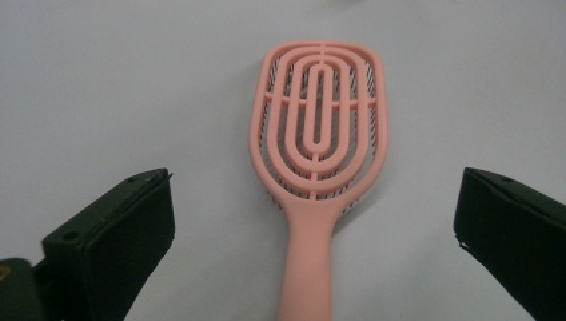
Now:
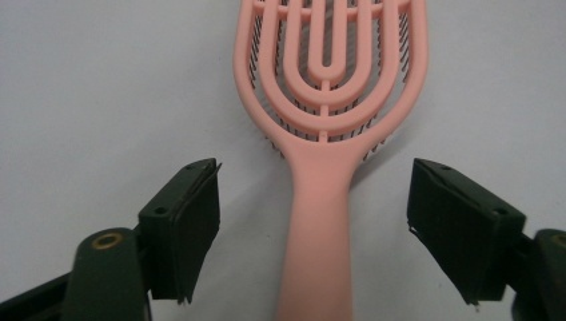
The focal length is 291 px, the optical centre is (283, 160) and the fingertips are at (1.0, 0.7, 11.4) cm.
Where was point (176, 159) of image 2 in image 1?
[193, 206]
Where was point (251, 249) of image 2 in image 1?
[252, 283]
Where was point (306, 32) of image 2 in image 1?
[302, 115]
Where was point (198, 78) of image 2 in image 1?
[213, 141]
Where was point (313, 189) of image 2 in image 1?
[304, 235]
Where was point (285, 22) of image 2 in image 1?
[286, 107]
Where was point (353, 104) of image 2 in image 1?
[335, 172]
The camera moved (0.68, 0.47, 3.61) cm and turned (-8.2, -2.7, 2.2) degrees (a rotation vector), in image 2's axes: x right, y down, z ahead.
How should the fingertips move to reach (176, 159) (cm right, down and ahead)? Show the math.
Same point in image 1: (193, 206)
Lens distortion: small
With the camera's turn undone = (193, 206) rotated by (8.2, 2.7, -2.2) degrees = (210, 167)
Disparity in x = 210 − 176 = 34 px
Pixels from centre = 210 − 283 = -73 px
Depth = (focal length × move right − pixels from centre × move ahead) / disparity = (291 × 0.68 − (-73) × 3.61) / 34 = (197.88 − (-263.53)) / 34 = 461.41 / 34 = 13.6 cm
Right of the camera = (x − centre x) × depth / focal length = (176 − 283) × 13.6 / 291 = -5.0 cm
Down from the camera = (y − centre y) × depth / focal length = (159 − 160) × 13.6 / 291 = 0.0 cm
From the fingertips = (right, down, depth) − fingertips = (-5.0, 0.0, 13.6) − (1.0, 0.7, 11.4) = (-6.0, -0.7, 2.2) cm
Between the fingers? no
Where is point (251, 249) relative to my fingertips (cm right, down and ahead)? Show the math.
Same point in image 1: (252, 283)
Lens distortion: small
With the camera's turn undone = (252, 283) rotated by (8.2, 2.7, -2.2) degrees = (271, 237)
Disparity in x = 271 − 251 = 20 px
Pixels from centre = 271 − 283 = -12 px
Depth = (focal length × move right − pixels from centre × move ahead) / disparity = (291 × 0.68 − (-12) × 3.61) / 20 = (197.88 − (-43.32)) / 20 = 241.2 / 20 = 12.1 cm
Right of the camera = (x − centre x) × depth / focal length = (251 − 283) × 12.1 / 291 = -1.3 cm
Down from the camera = (y − centre y) × depth / focal length = (249 − 160) × 12.1 / 291 = 3.7 cm
From the fingertips = (right, down, depth) − fingertips = (-1.3, 3.7, 12.1) − (1.0, 0.7, 11.4) = (-2.3, 3.0, 0.7) cm
Between the fingers? no
